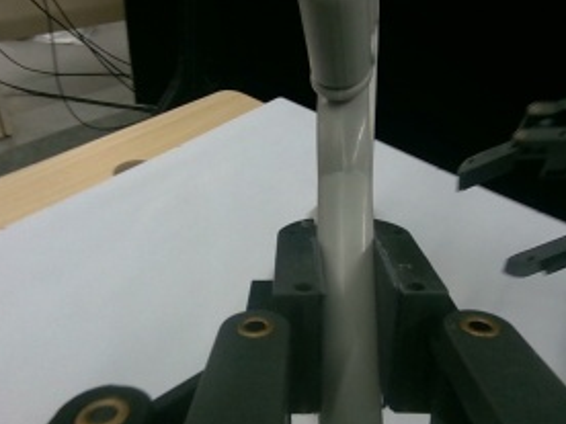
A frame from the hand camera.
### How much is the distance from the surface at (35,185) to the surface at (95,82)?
It comes to 168.5 cm.

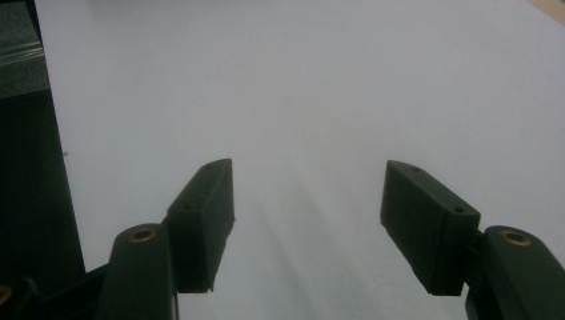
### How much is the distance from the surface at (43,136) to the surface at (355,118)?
It comes to 23.8 cm.

